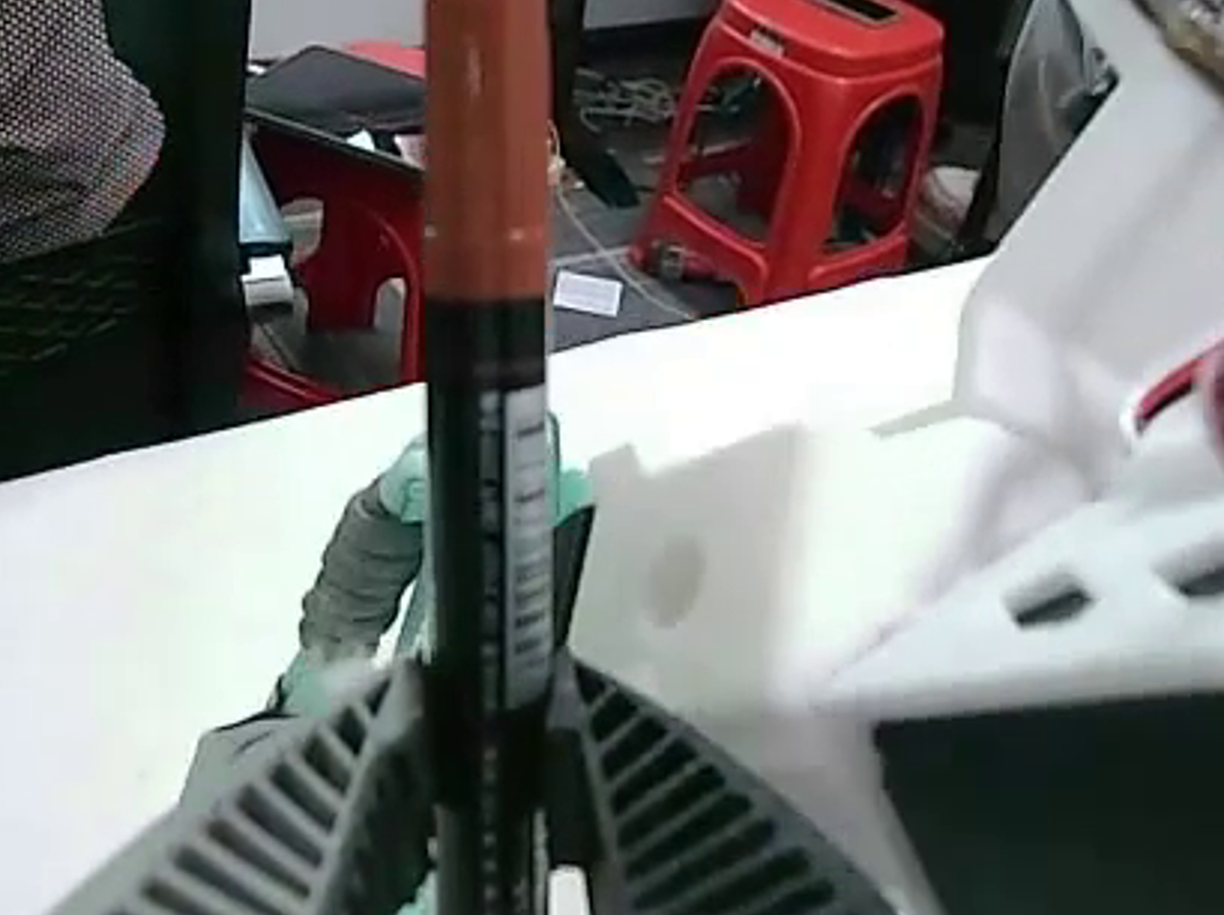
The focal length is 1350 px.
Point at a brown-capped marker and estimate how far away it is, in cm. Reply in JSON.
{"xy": [483, 312], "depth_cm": 11.5}
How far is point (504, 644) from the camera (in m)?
0.12
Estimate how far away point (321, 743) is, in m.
0.11
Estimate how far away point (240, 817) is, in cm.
10.3
